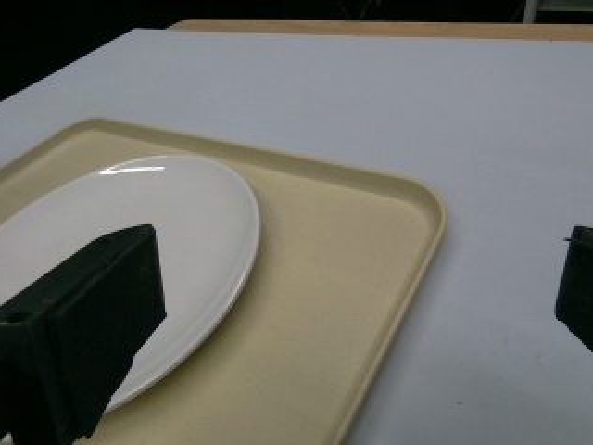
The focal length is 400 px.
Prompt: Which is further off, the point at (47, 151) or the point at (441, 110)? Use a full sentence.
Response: Of the point at (47, 151) and the point at (441, 110), the more distant from the viewpoint is the point at (47, 151).

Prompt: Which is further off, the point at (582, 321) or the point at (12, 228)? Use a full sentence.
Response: Of the point at (582, 321) and the point at (12, 228), the more distant from the viewpoint is the point at (12, 228).

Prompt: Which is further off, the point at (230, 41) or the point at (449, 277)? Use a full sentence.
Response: Of the point at (230, 41) and the point at (449, 277), the more distant from the viewpoint is the point at (230, 41).

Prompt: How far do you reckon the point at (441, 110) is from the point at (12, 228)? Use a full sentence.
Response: The segment joining the point at (441, 110) and the point at (12, 228) has a length of 33.1 cm.

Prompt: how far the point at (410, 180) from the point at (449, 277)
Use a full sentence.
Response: The Euclidean distance from the point at (410, 180) to the point at (449, 277) measures 6.6 cm.

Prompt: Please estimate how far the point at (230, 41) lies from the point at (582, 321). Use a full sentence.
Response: Measured point to point, the point at (230, 41) and the point at (582, 321) are 53.6 cm apart.

